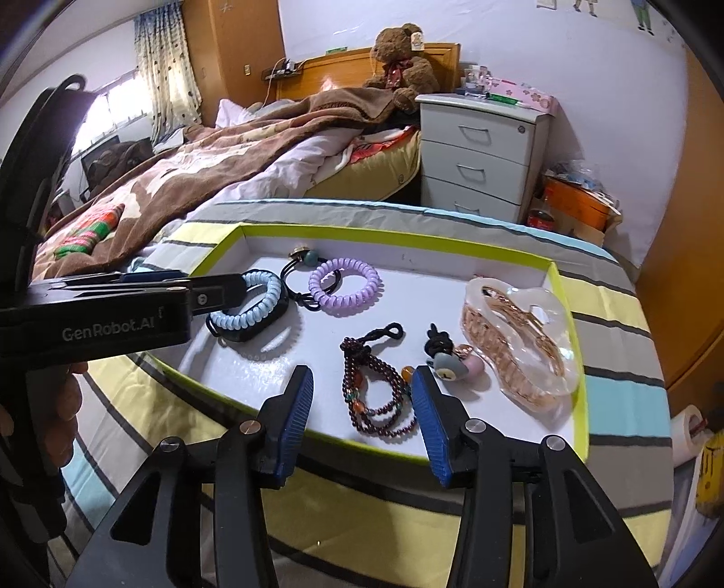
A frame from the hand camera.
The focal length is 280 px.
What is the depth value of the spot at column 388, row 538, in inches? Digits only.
3.9

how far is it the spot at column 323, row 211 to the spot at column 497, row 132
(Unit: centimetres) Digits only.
68.5

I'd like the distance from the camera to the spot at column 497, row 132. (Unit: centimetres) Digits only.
63.8

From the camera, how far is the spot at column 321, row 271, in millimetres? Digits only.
212

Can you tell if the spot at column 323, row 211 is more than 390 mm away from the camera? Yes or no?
no

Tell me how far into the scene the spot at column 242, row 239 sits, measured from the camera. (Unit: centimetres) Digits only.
24.8

